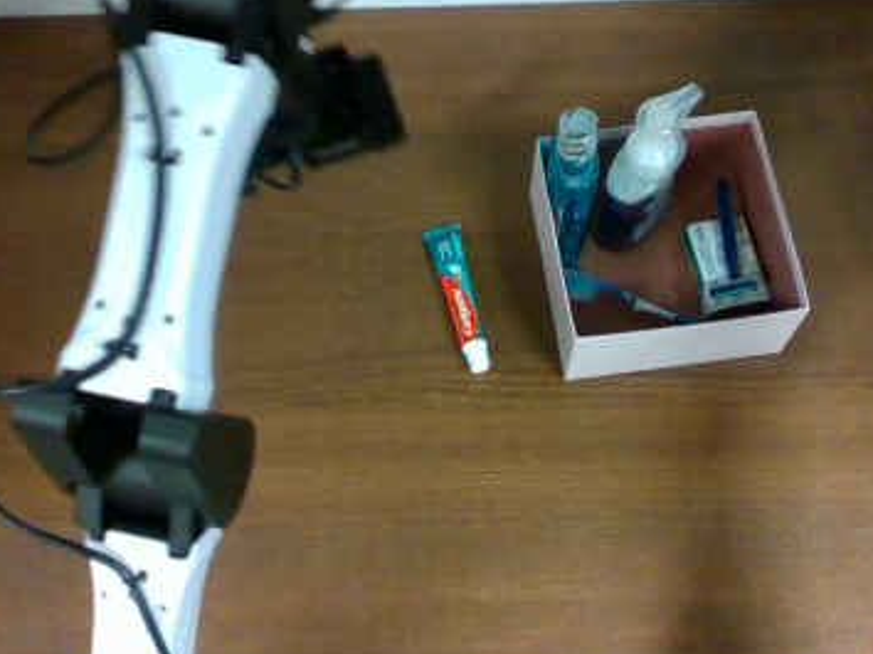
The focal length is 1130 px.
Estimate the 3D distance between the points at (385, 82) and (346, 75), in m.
0.031
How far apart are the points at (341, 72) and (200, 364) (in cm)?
25.1
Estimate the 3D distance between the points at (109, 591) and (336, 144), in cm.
30.3
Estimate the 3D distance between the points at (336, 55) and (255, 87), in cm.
18.4
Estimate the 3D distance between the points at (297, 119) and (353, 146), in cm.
5.6
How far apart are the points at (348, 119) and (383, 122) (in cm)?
2.9
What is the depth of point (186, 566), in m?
0.611
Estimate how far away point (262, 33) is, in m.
0.551
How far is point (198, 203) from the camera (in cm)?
54.0
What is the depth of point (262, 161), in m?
0.717
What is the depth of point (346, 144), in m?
0.722
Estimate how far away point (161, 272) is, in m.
0.536
